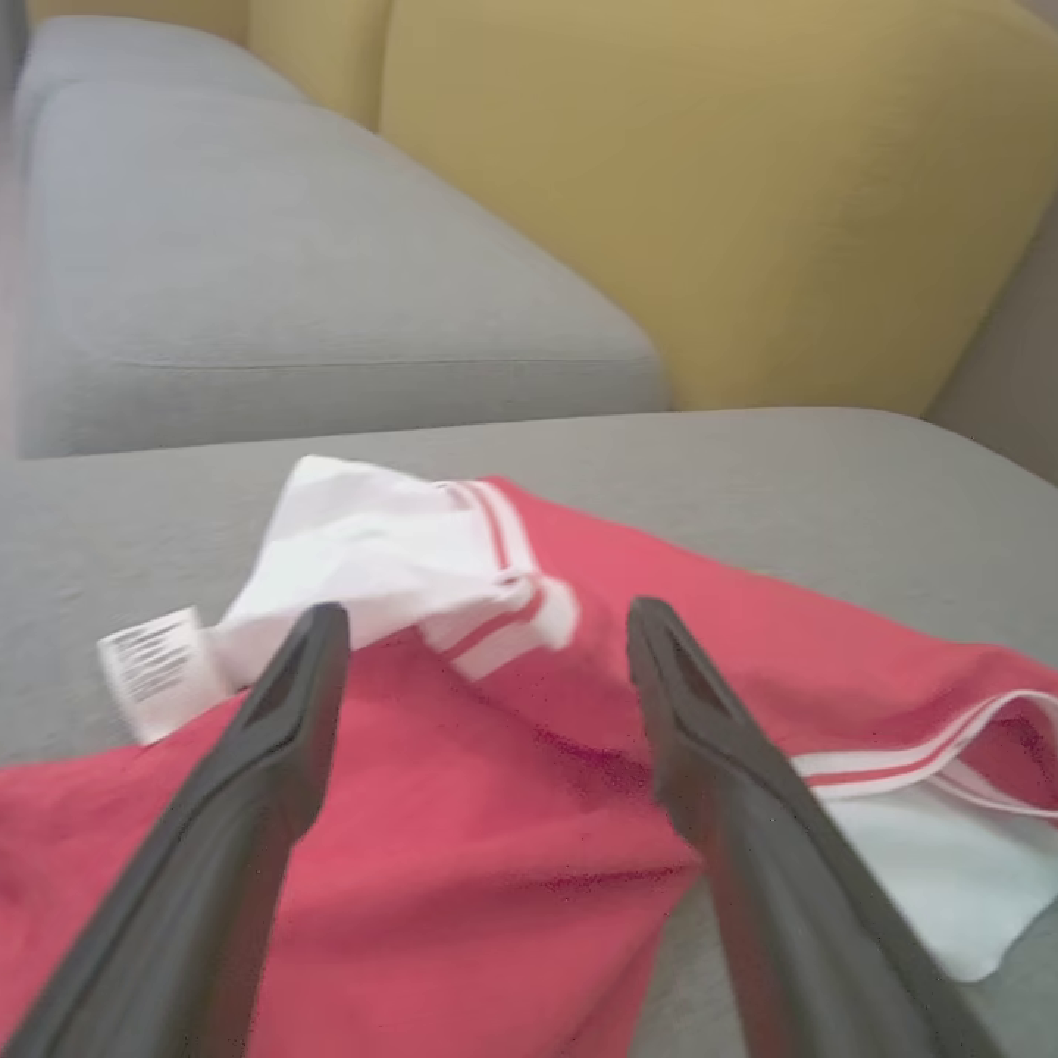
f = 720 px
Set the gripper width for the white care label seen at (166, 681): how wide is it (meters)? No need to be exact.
0.03 meters
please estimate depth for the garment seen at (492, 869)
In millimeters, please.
157 millimeters
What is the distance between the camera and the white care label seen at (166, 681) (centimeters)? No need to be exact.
19 centimeters
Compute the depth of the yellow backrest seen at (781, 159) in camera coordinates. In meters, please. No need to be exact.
0.63 meters
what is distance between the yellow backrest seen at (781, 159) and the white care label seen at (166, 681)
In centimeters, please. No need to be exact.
68 centimeters
